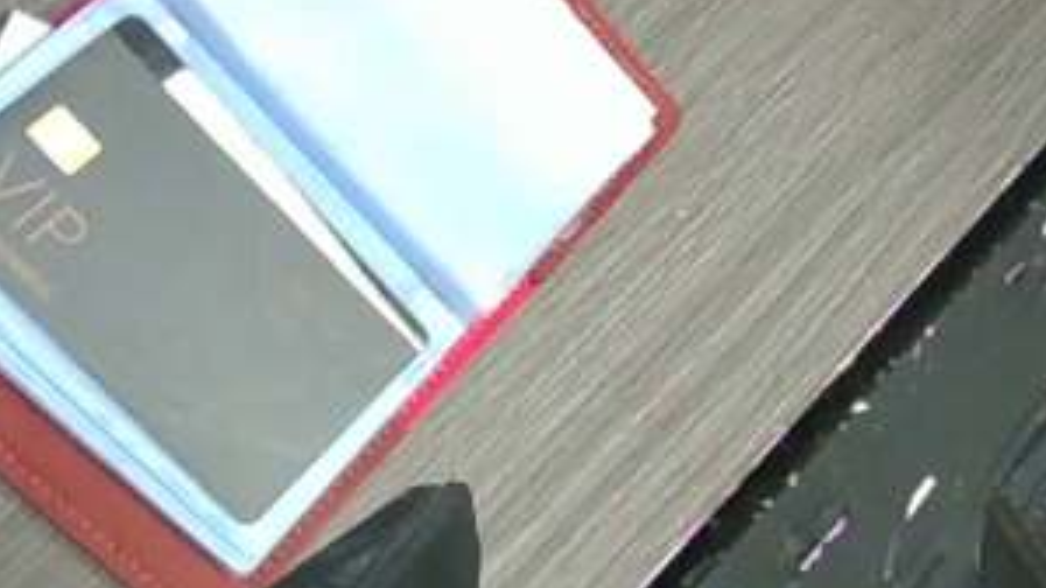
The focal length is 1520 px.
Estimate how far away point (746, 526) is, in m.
0.363
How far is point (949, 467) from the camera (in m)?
0.399
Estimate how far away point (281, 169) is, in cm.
29.7
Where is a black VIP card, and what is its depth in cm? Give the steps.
Position in the image: (113, 197)
Opposite edges: (20, 99), (337, 440)
Size in the image = √((337 - 20)² + (440 - 99)²) = 466 px
True size ≈ 8.5 cm
Depth = focal length × true size / size in the image = 1520 × 8.5 / 466 = 27.7 cm
